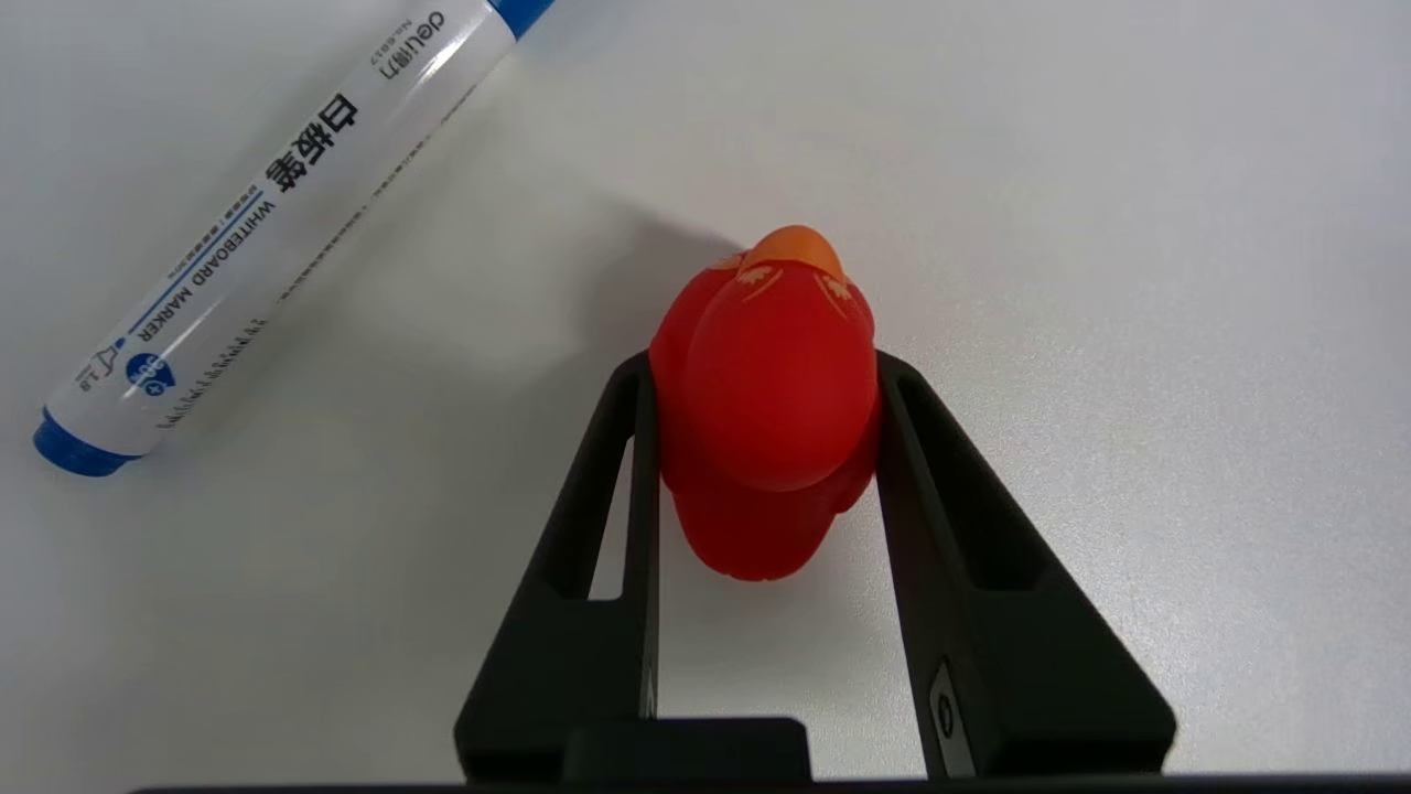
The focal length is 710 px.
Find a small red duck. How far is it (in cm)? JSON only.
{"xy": [766, 408], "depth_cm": 9.3}
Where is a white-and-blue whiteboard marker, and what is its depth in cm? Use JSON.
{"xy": [276, 210], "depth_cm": 11.7}
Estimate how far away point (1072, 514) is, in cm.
13.4
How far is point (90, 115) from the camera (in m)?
0.133
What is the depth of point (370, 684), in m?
0.132
